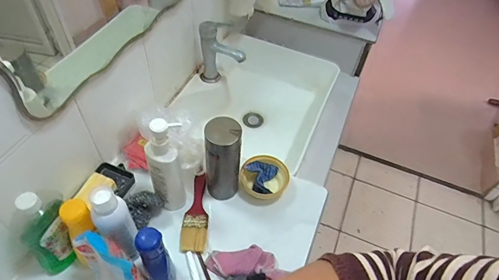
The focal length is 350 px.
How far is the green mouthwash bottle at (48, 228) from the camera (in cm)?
56.2
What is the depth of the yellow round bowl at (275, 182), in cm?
73.6
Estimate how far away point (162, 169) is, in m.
0.584
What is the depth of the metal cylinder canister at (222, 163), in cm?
66.8
